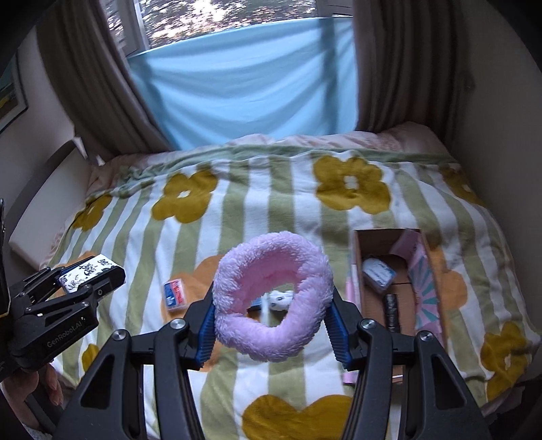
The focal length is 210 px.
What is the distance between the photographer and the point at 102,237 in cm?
59.0

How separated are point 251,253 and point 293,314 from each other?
37mm

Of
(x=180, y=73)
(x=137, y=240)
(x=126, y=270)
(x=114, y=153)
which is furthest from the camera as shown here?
(x=114, y=153)

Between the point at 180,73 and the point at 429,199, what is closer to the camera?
the point at 429,199

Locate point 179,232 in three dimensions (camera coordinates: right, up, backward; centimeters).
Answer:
(-26.4, -0.6, -56.2)

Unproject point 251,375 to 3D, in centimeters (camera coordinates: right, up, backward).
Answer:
(-3.7, -28.8, -33.9)

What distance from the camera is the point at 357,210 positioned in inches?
19.78

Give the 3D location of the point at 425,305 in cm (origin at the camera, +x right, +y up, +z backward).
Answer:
(31.2, -15.1, -31.4)

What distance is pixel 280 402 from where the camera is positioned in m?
0.284

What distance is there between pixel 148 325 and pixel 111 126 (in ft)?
3.171

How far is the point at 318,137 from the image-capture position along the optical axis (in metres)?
0.749

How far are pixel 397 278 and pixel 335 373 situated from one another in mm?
254

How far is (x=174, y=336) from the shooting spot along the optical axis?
2.66 inches

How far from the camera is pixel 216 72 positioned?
29.41 inches

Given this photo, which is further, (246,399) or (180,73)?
(180,73)

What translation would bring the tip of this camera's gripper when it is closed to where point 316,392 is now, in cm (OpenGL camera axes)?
(8.2, -26.0, -15.9)

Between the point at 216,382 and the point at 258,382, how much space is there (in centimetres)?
8.8

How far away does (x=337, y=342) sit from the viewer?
79 mm

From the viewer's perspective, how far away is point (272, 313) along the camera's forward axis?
420mm

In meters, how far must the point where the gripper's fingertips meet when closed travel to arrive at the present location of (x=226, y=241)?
0.424

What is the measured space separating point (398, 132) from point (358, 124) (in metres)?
0.181

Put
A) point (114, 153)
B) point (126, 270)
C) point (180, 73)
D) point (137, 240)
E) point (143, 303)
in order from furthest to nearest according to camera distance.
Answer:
1. point (114, 153)
2. point (180, 73)
3. point (137, 240)
4. point (126, 270)
5. point (143, 303)

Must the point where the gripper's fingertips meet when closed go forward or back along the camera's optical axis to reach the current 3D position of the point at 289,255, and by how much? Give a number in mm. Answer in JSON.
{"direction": "back", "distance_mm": 23}

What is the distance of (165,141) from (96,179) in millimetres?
429

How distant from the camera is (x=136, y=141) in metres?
0.823

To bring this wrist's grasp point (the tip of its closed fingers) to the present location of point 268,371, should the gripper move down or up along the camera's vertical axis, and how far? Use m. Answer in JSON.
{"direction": "down", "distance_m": 0.243}

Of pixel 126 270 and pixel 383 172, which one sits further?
pixel 383 172
